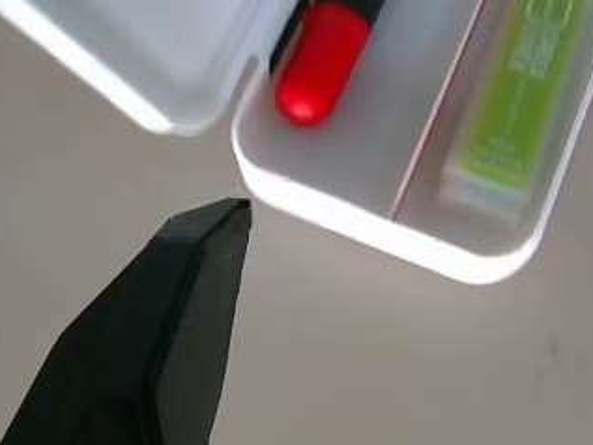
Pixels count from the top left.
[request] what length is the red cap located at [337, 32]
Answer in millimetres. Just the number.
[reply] 35
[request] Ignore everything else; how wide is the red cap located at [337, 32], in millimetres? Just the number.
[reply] 16
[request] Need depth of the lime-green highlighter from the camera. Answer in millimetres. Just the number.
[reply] 194
